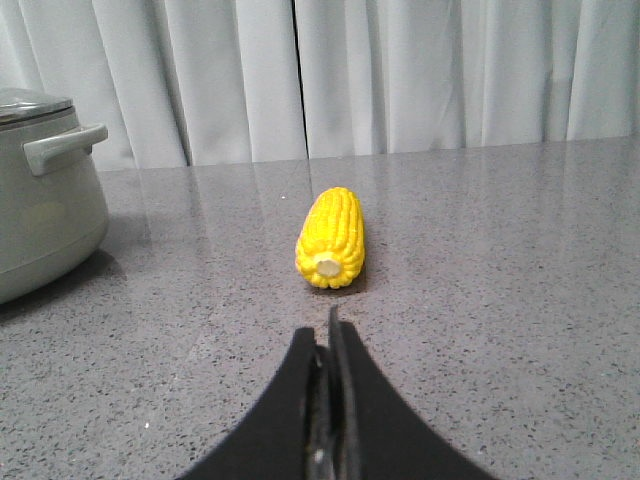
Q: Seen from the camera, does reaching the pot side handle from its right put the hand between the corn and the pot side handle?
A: yes
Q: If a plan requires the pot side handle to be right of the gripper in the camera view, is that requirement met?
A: no
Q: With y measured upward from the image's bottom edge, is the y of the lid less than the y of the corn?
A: no
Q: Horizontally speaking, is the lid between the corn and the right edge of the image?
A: no
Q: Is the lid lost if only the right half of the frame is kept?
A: yes
